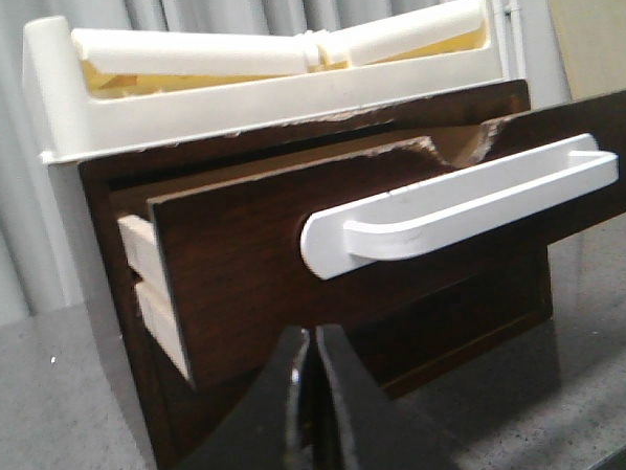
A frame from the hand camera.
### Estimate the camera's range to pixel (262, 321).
Approximately 212 mm.

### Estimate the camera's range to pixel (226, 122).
Approximately 298 mm.

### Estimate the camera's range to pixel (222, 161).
Approximately 297 mm.

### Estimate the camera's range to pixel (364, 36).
Approximately 343 mm.

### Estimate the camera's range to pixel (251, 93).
Approximately 303 mm.

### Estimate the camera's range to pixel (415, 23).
Approximately 361 mm.

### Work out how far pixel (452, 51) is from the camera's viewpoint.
Approximately 384 mm.

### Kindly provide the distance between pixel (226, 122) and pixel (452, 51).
Approximately 191 mm.

